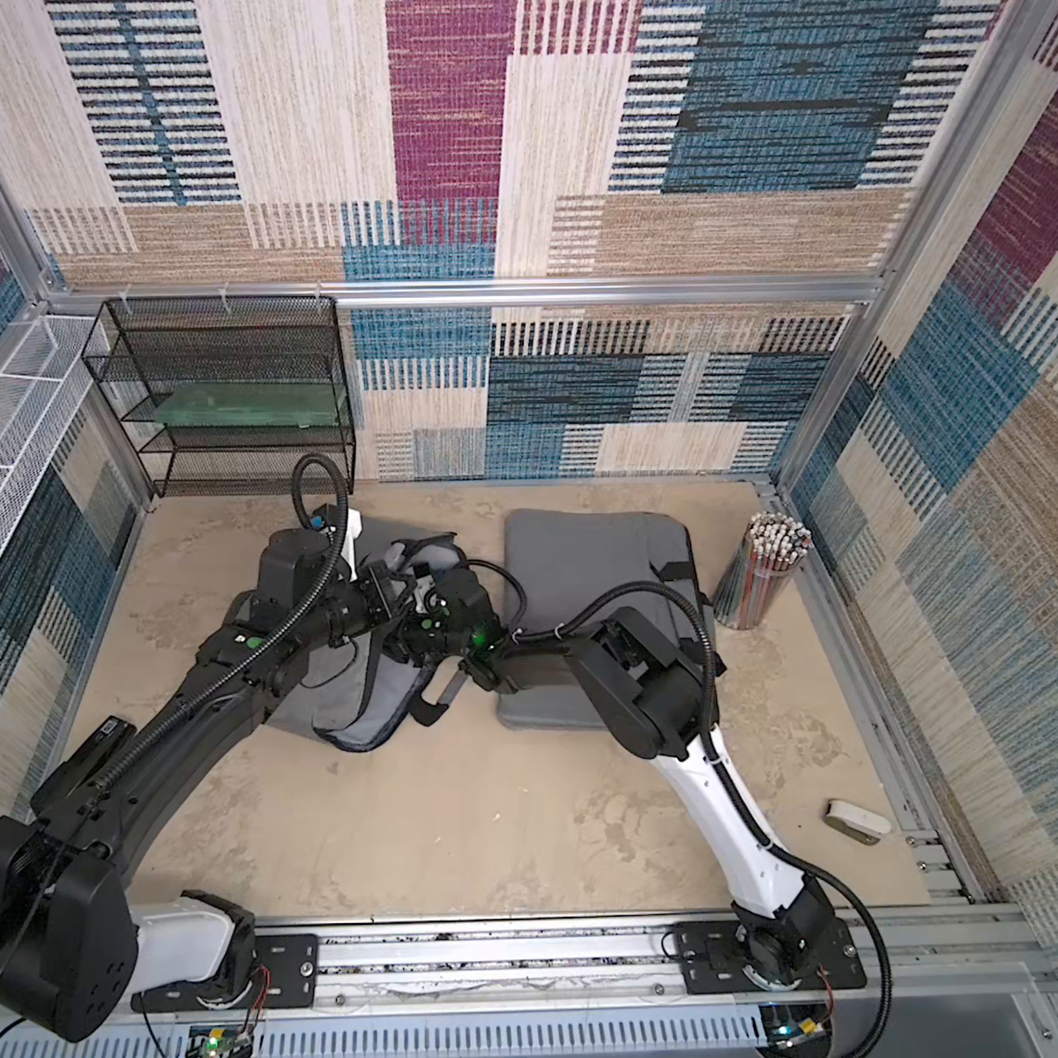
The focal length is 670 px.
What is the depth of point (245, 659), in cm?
54.3
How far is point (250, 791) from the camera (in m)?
0.886
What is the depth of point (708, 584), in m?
1.077
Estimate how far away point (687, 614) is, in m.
0.597
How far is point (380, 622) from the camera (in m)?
0.712
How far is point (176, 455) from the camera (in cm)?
117.4
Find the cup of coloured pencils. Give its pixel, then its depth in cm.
(774, 545), 89.9 cm
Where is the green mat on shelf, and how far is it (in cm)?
(188, 405), 100.4 cm
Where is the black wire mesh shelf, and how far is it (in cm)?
(209, 389), 103.3 cm
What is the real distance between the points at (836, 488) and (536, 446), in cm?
50.7
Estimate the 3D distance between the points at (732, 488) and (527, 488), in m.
0.374
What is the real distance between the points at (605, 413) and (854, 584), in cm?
49.2
